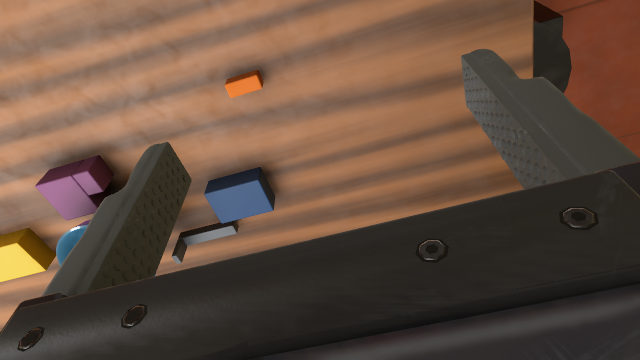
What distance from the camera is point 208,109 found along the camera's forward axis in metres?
0.445

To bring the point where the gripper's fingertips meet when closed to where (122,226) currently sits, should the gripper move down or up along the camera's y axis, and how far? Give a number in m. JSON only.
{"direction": "down", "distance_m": 0.035}

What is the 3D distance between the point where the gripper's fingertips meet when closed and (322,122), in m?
0.306

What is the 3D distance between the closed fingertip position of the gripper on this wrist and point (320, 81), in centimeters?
28.6

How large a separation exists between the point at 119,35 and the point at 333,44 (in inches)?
8.19

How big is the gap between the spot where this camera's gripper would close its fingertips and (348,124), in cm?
31.0

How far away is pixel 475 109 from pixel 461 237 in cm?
9.0

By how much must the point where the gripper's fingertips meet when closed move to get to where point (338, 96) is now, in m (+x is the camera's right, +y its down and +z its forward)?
(0.022, -0.068, 0.285)

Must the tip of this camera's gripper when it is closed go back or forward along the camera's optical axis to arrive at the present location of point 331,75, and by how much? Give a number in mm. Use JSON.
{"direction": "forward", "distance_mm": 271}

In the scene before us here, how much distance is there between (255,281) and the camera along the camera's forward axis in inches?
2.64

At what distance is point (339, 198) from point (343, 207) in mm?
16

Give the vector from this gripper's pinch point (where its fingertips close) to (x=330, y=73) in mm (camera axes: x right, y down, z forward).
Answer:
(13, -89, 269)

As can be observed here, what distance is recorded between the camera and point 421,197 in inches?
20.67

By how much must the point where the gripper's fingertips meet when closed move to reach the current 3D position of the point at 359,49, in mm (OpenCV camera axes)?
(42, -109, 255)

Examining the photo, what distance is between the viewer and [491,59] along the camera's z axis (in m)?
0.129

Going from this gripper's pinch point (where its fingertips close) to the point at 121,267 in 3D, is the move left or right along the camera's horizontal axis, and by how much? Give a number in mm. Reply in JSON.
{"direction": "left", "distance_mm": 53}

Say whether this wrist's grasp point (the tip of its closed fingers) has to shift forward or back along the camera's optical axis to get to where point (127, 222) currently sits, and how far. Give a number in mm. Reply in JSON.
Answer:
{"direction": "back", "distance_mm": 33}

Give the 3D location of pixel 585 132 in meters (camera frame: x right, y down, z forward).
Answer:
(0.058, -0.010, 0.090)

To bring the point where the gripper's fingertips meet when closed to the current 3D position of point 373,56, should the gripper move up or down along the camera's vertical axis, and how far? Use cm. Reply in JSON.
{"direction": "up", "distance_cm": 10.3}

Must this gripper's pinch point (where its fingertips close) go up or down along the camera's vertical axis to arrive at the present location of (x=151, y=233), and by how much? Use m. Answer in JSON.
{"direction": "down", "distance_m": 0.039}
